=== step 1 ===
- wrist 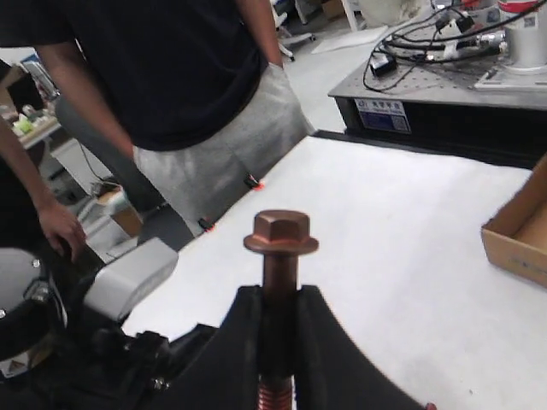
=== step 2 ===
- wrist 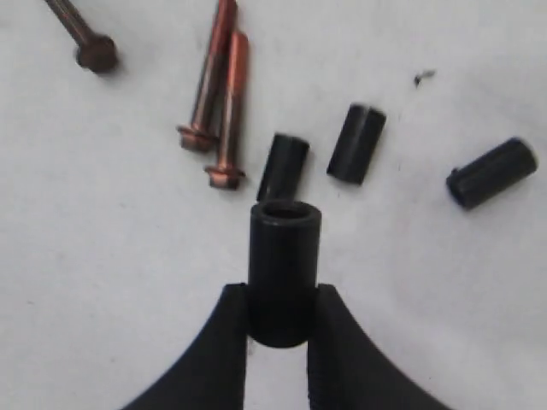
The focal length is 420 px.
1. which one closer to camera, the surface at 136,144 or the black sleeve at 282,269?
black sleeve at 282,269
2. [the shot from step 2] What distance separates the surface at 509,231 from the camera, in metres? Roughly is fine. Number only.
0.2
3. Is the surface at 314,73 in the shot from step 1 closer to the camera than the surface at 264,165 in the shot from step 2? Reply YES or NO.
NO
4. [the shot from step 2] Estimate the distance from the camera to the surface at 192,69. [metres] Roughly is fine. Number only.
0.2
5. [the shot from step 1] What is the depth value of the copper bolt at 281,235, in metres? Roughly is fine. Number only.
0.1
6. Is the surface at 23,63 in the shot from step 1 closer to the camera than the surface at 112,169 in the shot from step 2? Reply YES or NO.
NO
